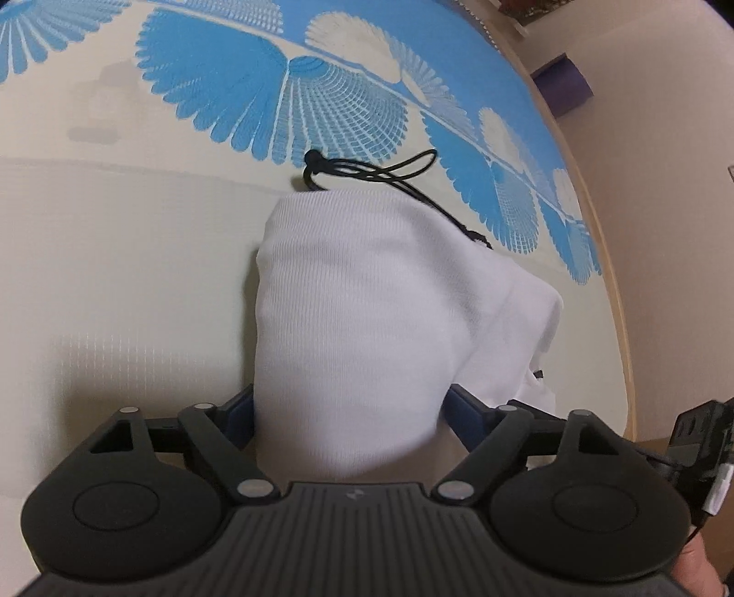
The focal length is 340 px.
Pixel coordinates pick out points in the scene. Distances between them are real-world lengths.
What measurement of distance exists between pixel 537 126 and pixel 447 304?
2.815 feet

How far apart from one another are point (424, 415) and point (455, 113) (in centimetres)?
40.8

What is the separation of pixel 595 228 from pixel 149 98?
96.7cm

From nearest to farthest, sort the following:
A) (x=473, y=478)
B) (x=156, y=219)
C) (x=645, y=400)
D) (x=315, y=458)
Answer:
(x=473, y=478) < (x=315, y=458) < (x=156, y=219) < (x=645, y=400)

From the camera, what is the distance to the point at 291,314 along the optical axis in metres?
0.120

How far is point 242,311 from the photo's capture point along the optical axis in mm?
151

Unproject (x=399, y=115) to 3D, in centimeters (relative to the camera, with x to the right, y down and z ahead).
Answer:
(4.0, -17.9, 28.9)

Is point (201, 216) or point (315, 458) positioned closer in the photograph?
point (315, 458)

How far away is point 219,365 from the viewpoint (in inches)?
5.43

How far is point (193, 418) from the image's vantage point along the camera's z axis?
87 millimetres

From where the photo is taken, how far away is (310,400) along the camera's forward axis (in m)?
0.113

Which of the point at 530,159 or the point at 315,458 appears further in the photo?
the point at 530,159

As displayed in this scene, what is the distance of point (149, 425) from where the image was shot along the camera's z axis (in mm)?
82

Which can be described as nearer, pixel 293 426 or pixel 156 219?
pixel 293 426

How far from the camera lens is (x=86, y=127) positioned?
0.377ft

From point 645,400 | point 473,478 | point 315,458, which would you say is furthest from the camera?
point 645,400

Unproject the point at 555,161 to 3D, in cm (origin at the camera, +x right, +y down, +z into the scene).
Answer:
(49.3, -35.7, 69.9)

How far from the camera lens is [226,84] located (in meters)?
0.176

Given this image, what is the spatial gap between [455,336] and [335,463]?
0.068m

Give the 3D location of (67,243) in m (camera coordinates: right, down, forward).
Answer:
(-0.123, -0.026, 0.105)

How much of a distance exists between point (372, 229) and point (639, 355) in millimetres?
1197

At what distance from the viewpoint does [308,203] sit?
0.133 metres

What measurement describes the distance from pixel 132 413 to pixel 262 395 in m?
0.048
